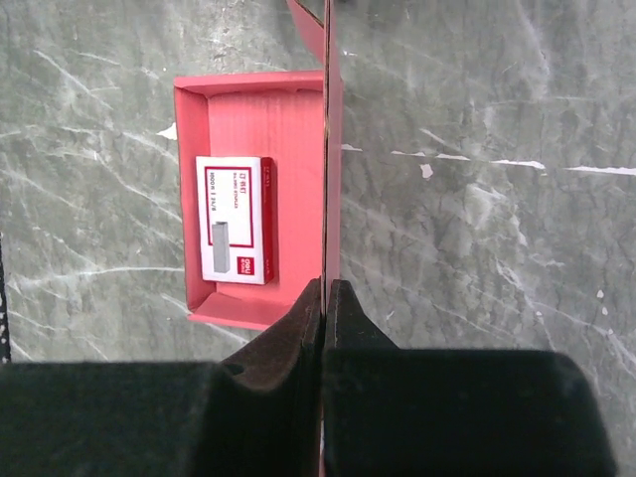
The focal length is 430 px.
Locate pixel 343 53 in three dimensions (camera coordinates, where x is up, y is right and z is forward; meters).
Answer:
(0.098, 0.014, 0.227)

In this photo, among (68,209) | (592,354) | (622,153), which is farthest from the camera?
(68,209)

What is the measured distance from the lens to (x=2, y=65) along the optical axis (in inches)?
10.04

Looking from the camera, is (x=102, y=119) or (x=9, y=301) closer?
(x=102, y=119)

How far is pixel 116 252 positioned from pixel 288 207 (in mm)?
113

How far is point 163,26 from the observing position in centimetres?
23.8

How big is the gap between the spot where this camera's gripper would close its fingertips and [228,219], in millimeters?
104

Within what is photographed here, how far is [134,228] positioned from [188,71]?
3.81 inches

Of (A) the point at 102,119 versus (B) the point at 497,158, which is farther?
(A) the point at 102,119

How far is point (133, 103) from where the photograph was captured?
0.249 metres

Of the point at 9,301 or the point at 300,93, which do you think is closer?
the point at 300,93

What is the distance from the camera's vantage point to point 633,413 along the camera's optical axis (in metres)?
0.245

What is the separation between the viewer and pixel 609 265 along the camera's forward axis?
23.0cm

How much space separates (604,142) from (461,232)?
0.288ft

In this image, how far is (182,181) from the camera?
0.233 metres

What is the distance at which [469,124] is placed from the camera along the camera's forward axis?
22.5 cm

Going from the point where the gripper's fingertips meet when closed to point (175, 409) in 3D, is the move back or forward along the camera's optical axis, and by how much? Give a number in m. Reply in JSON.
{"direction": "back", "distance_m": 0.117}

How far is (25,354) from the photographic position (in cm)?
29.4

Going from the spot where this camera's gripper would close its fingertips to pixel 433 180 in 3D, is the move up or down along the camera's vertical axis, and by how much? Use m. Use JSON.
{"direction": "up", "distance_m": 0.050}

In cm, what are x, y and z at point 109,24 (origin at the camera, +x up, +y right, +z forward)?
(11.7, -11.3, 24.1)

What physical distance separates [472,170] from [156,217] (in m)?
0.184

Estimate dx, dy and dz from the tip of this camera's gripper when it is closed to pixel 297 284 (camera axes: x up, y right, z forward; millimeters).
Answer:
(-8, -16, 99)

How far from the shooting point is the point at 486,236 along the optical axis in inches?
9.28

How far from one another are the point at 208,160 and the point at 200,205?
25mm

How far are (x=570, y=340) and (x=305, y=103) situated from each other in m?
0.202

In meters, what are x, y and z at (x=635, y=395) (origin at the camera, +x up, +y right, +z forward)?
(-0.093, 0.189, 0.242)

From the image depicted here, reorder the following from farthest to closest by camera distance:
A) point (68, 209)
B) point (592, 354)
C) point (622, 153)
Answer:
point (68, 209), point (592, 354), point (622, 153)
